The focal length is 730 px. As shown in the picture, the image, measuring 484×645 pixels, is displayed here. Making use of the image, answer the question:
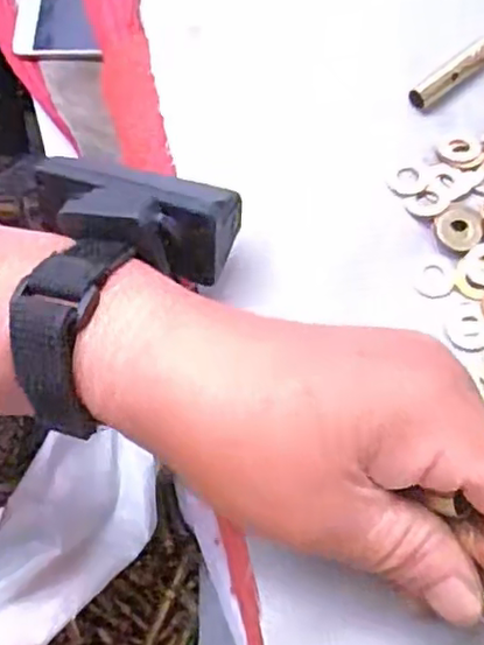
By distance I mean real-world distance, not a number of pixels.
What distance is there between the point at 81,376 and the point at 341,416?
75 mm

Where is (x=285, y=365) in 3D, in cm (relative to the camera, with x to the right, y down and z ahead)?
(1.1, 1.2, 19.7)

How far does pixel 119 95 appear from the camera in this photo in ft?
1.044

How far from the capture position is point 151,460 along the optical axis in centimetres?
45.6

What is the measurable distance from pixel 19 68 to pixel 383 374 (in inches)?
19.67

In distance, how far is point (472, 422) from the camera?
190 millimetres

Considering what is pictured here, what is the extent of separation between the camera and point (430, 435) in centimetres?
18.6

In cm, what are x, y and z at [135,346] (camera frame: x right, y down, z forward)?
(-3.0, 0.7, 20.2)

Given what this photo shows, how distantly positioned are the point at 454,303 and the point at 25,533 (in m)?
0.248

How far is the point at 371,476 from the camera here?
0.640 ft

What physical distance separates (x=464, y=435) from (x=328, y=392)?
0.036 metres

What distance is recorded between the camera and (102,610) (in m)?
0.528

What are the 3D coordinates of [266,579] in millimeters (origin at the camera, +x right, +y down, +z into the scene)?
(8, 84, 235)

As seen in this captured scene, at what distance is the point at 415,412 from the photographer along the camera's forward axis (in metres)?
0.186

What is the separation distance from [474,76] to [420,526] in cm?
19.6

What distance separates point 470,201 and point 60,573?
28.2 centimetres

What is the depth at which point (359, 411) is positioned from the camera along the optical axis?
18.8 centimetres

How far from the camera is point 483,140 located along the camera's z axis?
0.300 m
